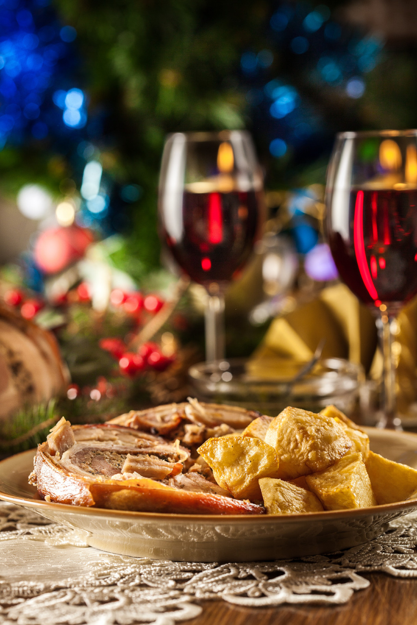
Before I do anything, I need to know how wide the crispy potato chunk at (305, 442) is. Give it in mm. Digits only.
47
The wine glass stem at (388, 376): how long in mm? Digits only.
79
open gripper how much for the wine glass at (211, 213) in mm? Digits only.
81
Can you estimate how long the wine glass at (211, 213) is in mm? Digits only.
182
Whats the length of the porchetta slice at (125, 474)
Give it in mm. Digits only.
125
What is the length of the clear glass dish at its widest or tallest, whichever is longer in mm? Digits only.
119
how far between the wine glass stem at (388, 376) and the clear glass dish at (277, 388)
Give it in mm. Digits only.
82
